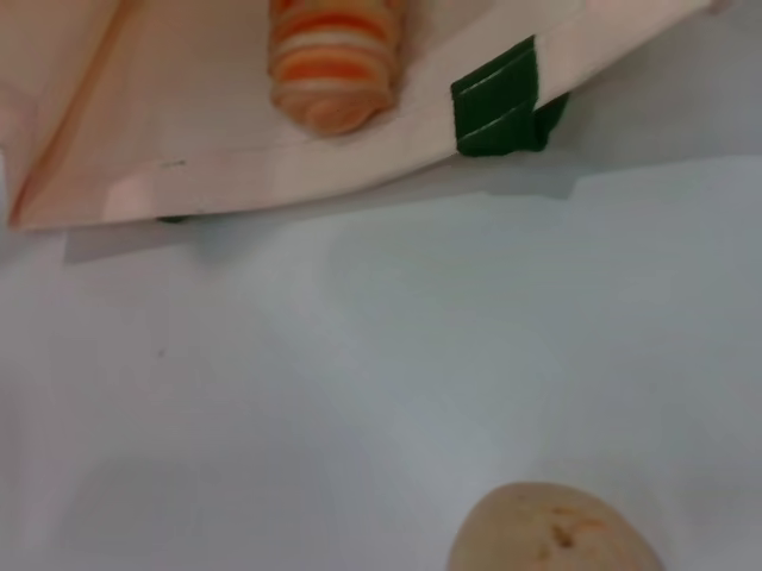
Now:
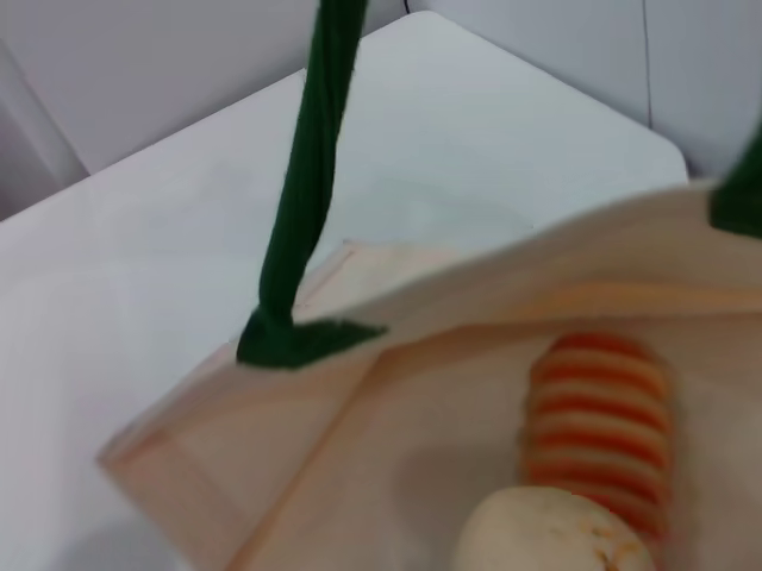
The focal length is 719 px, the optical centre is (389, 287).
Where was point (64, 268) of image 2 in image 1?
out of view
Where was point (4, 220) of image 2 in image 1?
out of view
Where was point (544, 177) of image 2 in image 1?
out of view
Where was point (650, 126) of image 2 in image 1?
out of view
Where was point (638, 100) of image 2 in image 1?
out of view
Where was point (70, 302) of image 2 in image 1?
out of view
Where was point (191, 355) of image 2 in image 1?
out of view
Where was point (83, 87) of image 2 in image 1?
out of view
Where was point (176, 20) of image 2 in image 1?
out of view
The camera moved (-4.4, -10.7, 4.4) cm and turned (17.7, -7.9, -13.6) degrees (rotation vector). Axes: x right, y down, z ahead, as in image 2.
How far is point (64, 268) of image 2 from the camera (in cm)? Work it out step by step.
Same point in image 1: out of view, so can't triangulate
Depth by eye ≈ 63.2 cm
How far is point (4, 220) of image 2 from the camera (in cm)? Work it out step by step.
Same point in image 1: out of view, so can't triangulate
Depth by eye ≈ 74.1 cm
